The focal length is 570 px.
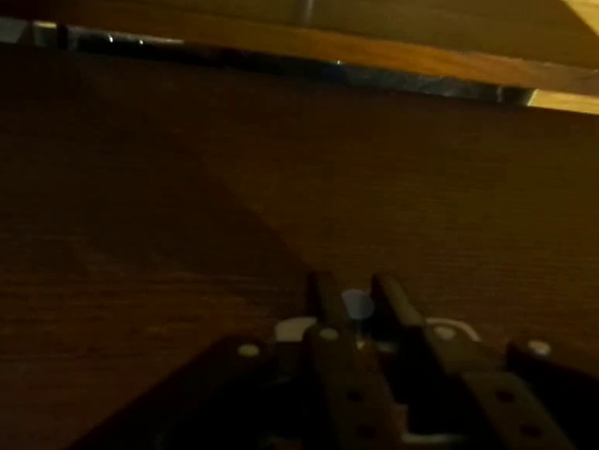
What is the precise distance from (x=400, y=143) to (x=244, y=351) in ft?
0.609

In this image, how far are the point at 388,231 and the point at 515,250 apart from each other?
0.050 meters

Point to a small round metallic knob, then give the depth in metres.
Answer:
(358, 304), 0.159 metres

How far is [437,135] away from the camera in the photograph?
0.953 feet

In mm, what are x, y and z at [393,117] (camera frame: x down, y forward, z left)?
(-55, 301, -48)

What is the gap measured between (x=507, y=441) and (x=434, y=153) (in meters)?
0.204

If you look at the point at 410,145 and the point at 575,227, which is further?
the point at 410,145

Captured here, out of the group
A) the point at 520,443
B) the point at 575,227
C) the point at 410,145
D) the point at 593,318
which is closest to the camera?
the point at 520,443

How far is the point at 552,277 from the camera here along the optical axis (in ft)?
0.732

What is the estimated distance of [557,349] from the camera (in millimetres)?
124

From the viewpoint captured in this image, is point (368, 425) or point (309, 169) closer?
point (368, 425)

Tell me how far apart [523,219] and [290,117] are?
119 millimetres

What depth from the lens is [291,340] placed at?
0.437ft

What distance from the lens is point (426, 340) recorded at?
0.418ft

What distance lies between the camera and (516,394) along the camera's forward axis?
0.101m

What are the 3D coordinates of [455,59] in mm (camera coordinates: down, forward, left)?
(-85, 304, -80)

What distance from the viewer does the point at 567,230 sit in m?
0.245

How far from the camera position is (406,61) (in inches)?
11.90
